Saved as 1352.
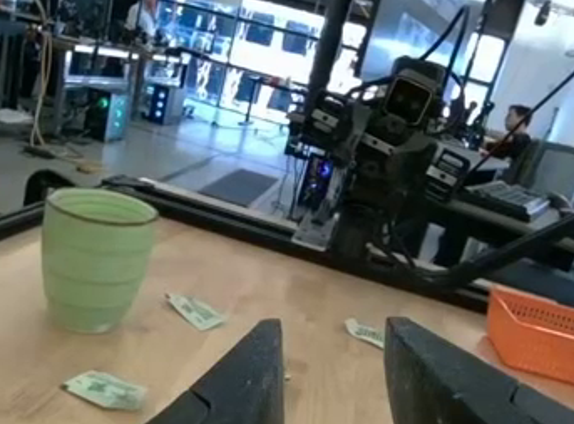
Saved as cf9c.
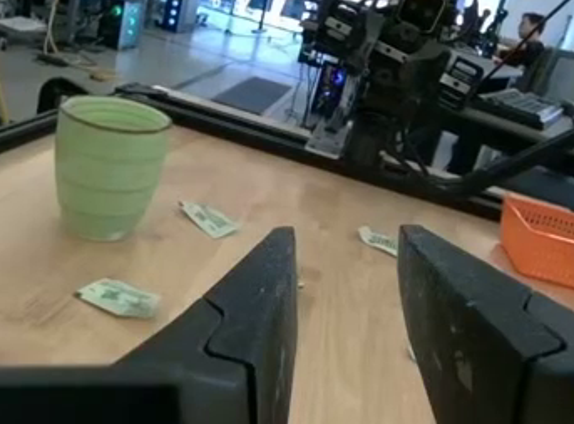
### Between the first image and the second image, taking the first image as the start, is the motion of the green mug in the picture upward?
Yes

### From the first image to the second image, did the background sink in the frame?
No

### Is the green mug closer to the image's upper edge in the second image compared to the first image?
Yes

